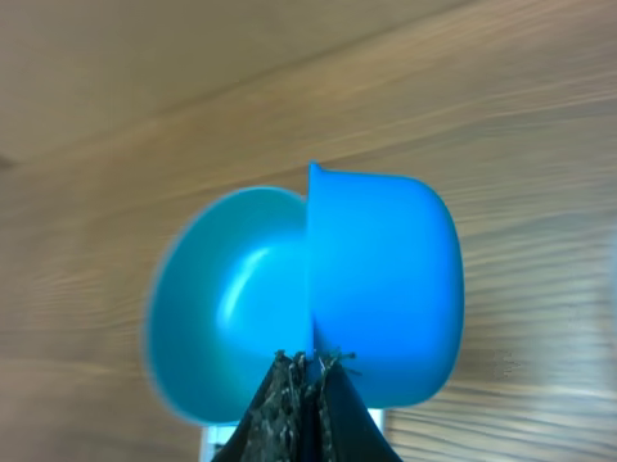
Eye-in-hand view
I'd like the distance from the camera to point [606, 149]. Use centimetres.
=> I'd estimate 30.0 cm.
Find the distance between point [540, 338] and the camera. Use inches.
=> I'd say 10.8 in.
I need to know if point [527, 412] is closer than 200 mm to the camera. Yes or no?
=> no
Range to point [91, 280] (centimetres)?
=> I'd estimate 56.3 cm.
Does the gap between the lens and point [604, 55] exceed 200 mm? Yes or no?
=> yes
